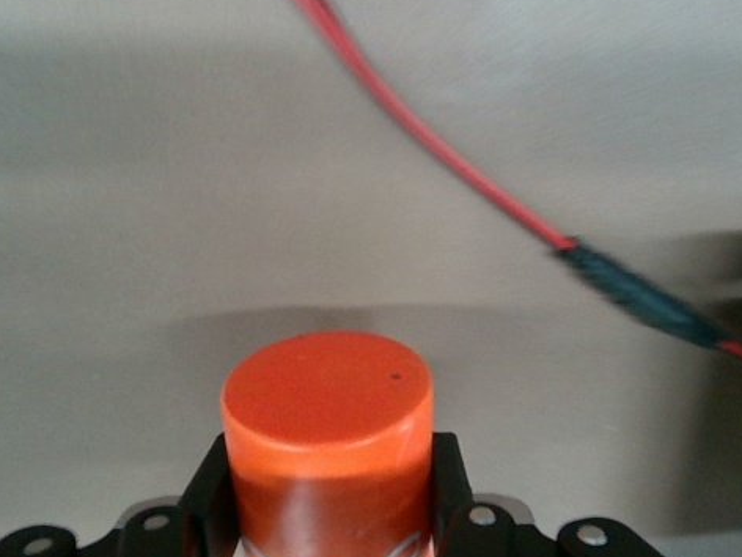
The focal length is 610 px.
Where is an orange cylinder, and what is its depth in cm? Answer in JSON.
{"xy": [327, 472], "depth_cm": 11.5}
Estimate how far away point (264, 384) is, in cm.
13.1
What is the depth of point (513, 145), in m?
0.164
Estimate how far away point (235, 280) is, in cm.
16.9
